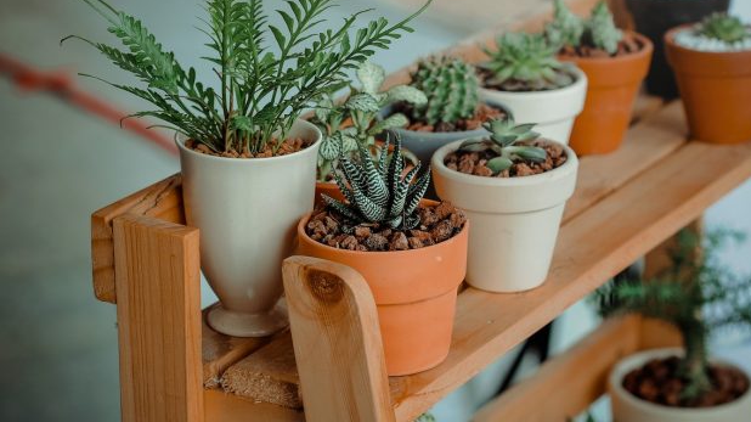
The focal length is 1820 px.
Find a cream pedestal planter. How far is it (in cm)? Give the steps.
Pixel: (249, 228)
Edges: (237, 335), (298, 121)
Apparent span = sqrt((298 - 237)^2 + (335 - 121)^2) = 223 px
Actual span ≈ 14.8 cm
Depth = focal length * actual span / apparent span = 1820 * 14.8 / 223 = 120.8 cm
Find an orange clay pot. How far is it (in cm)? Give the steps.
Pixel: (407, 294)
Edges: (310, 214), (449, 350)
Apparent span = sqrt((449 - 310)^2 + (350 - 214)^2) = 194 px
Actual span ≈ 12.4 cm
Depth = focal length * actual span / apparent span = 1820 * 12.4 / 194 = 116.3 cm
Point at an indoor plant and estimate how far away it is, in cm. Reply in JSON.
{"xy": [246, 124], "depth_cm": 116.8}
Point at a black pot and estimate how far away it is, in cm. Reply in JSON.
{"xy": [665, 20], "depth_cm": 172.4}
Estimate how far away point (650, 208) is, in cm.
145.1
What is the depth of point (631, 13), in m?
1.763
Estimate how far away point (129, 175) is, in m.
2.163
